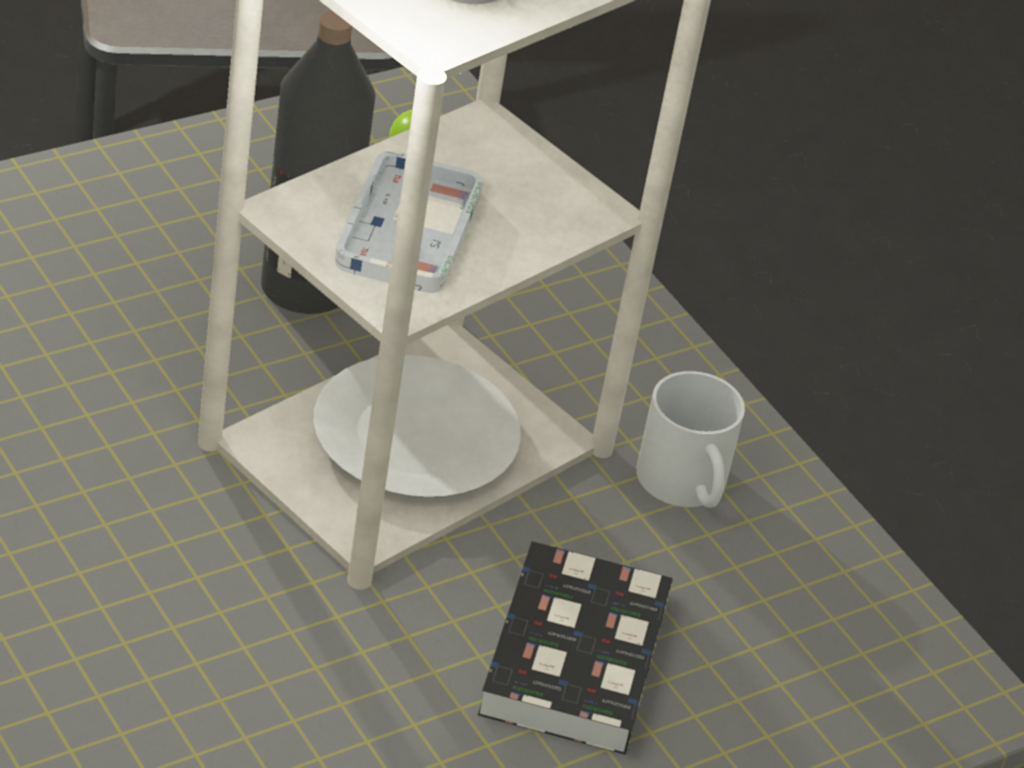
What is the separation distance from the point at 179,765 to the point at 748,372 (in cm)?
205.2

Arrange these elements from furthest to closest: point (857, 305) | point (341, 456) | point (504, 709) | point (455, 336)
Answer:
point (857, 305)
point (455, 336)
point (341, 456)
point (504, 709)

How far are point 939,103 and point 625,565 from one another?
2487 millimetres

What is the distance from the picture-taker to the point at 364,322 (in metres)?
2.353

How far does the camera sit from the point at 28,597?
2445mm

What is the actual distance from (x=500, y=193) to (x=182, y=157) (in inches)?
21.29

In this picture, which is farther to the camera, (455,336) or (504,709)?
(455,336)

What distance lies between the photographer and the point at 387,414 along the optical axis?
2.370m

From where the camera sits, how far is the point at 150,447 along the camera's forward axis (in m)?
2.603

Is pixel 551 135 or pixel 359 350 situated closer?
pixel 359 350

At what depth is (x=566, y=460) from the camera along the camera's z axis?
2.651 m

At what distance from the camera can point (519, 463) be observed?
2.640 meters

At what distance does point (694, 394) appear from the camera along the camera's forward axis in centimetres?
265.8

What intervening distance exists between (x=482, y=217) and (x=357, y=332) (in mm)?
328

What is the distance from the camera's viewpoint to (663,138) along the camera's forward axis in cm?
243.3

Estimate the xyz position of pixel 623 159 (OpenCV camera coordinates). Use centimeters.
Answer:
(17.9, -36.0, 461.2)

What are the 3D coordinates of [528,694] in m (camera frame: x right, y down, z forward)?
(0.014, 0.258, 2.397)

